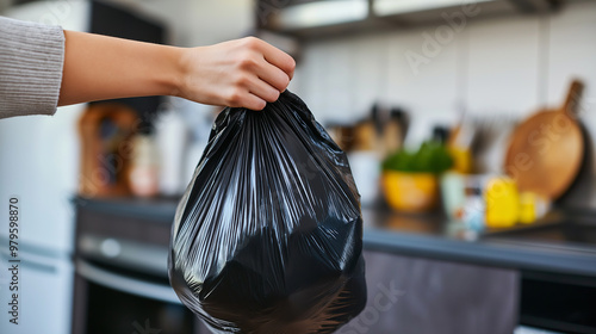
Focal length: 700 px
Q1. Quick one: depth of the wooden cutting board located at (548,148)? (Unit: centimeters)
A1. around 176.6 cm

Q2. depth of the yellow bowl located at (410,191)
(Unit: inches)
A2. around 72.9 in

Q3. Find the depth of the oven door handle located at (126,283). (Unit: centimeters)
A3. around 184.7 cm

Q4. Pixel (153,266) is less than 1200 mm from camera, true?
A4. no

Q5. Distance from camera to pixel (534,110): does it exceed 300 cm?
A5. no

